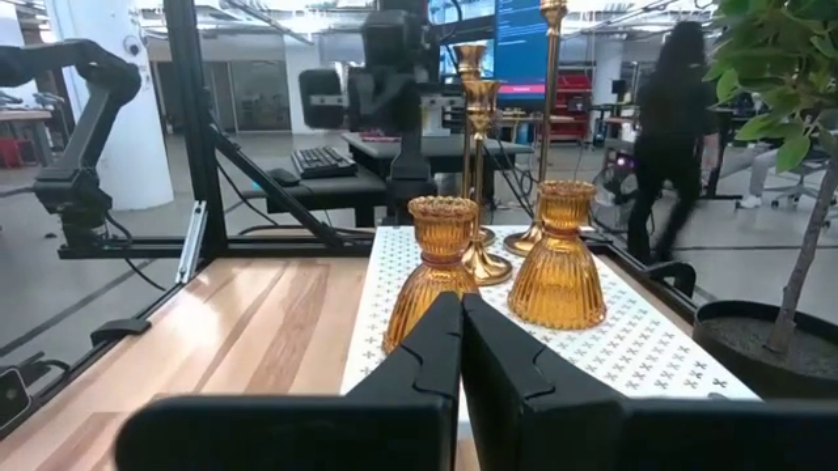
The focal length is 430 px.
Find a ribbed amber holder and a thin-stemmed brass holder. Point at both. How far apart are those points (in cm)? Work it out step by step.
Ribbed amber holder: at (557, 301), depth ≈ 27.5 cm
Thin-stemmed brass holder: at (519, 242), depth ≈ 42.3 cm
Offset across the image ≈ 3.8 cm
Depth offset = 42.3 - 27.5 = 14.8 cm
Total distance = √(offset across the image² + depth offset²) = √(3.8² + 14.8²) = 15.3 cm
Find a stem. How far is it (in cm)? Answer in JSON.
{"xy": [778, 342], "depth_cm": 34.9}
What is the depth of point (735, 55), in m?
0.32
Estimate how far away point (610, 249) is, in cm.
78.3
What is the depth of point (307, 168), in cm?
116.4
